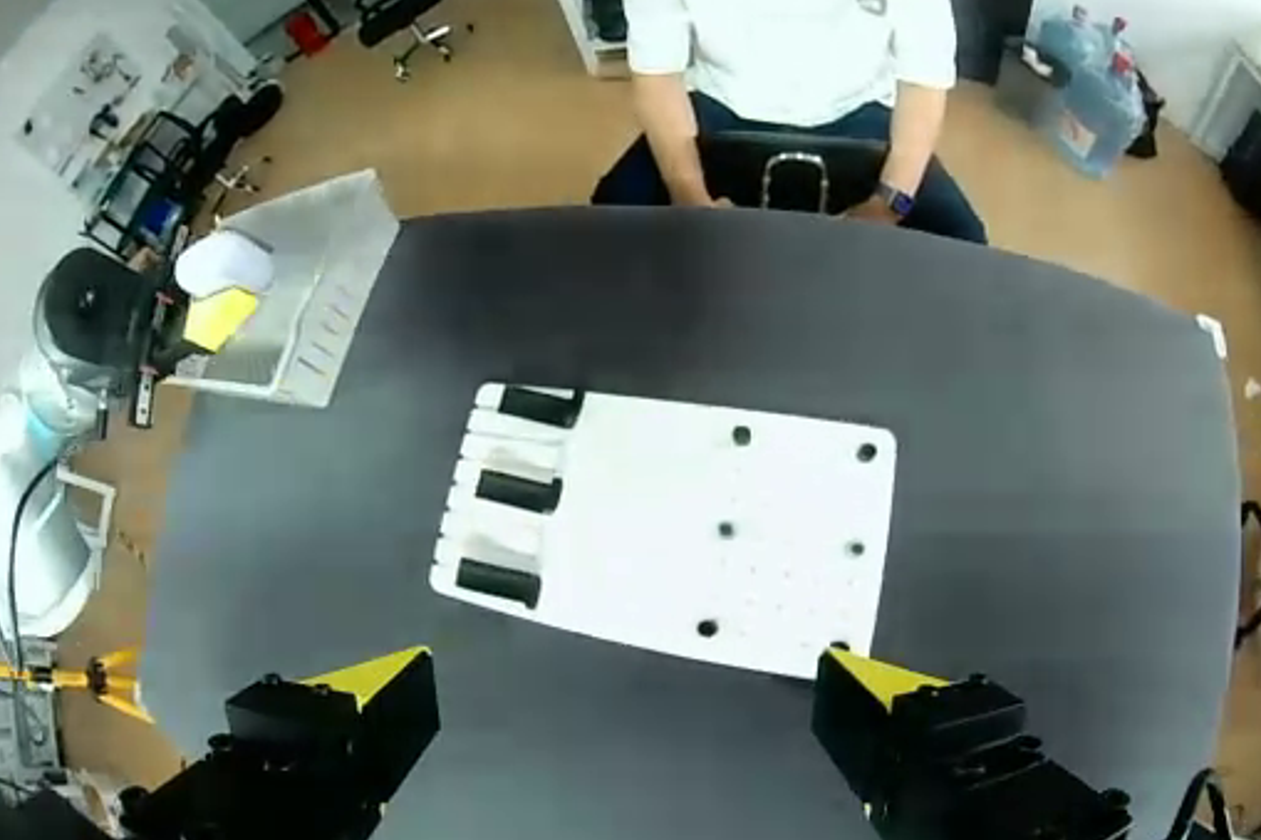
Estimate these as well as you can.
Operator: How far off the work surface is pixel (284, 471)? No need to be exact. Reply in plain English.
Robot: It's 0.00 meters up.
